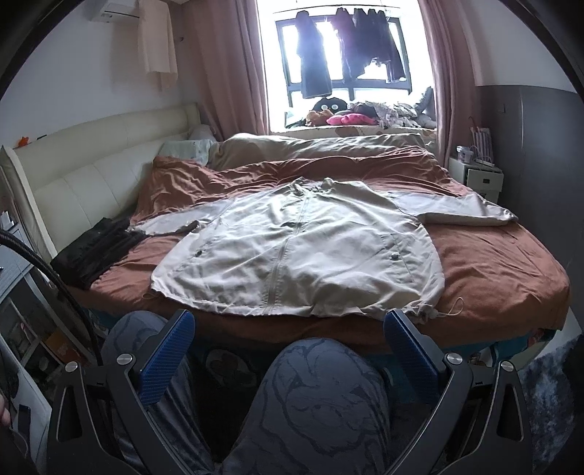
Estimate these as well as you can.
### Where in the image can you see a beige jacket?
(303, 255)

